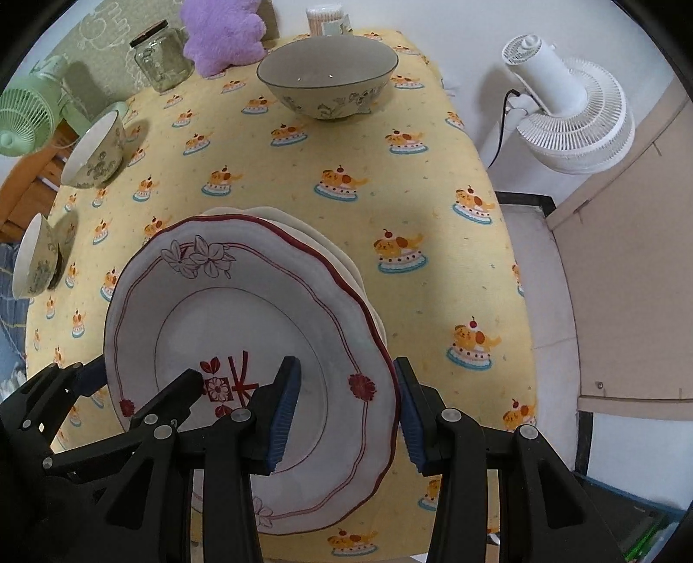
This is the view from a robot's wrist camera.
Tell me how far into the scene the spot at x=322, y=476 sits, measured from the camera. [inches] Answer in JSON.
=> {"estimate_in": 4.4}
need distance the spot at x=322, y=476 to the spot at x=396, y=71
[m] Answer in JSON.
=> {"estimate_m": 0.412}
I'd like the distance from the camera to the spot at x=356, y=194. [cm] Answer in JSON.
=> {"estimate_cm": 20.6}
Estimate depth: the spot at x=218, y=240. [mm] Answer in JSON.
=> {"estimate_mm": 108}
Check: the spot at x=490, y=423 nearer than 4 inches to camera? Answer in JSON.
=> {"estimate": false}
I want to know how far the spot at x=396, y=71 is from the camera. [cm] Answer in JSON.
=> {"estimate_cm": 24.8}
